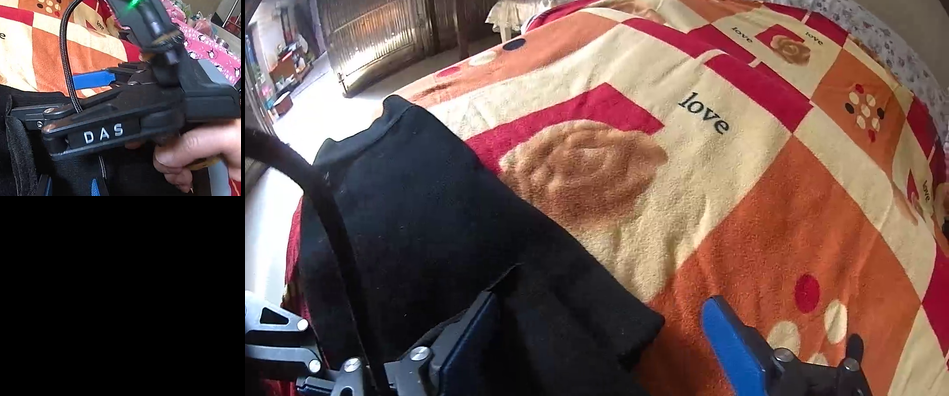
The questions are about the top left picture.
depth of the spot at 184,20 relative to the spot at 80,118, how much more 52.2 in
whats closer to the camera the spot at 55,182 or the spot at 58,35 the spot at 55,182
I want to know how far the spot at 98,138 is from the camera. 4.3 in
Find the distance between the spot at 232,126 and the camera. 4.5 in
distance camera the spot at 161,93 4.5 in
